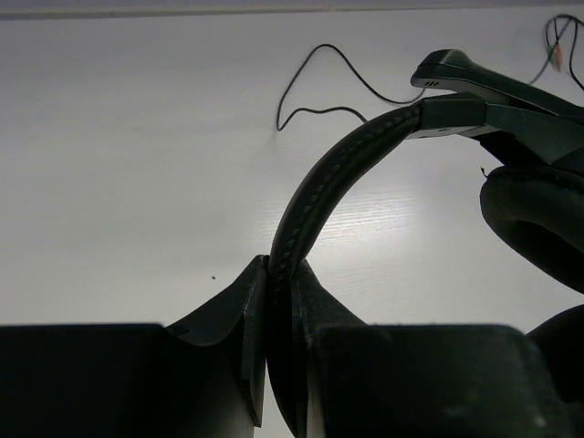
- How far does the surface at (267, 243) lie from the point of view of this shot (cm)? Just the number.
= 46.7
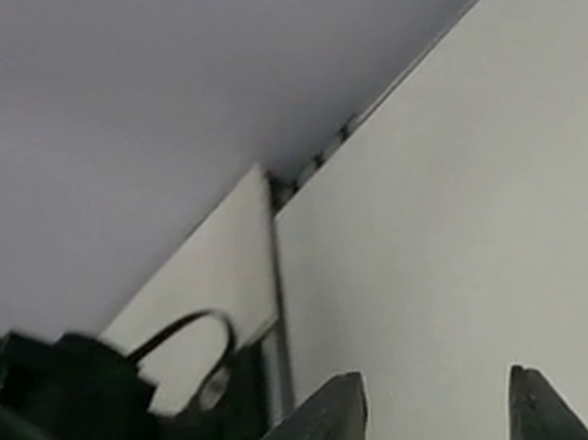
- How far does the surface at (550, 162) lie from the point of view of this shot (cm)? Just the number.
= 42.4
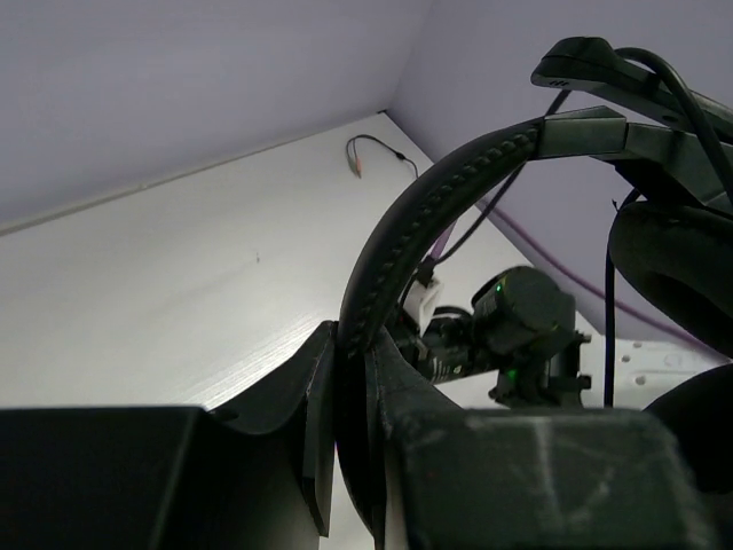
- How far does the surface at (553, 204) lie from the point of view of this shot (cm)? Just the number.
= 80.2
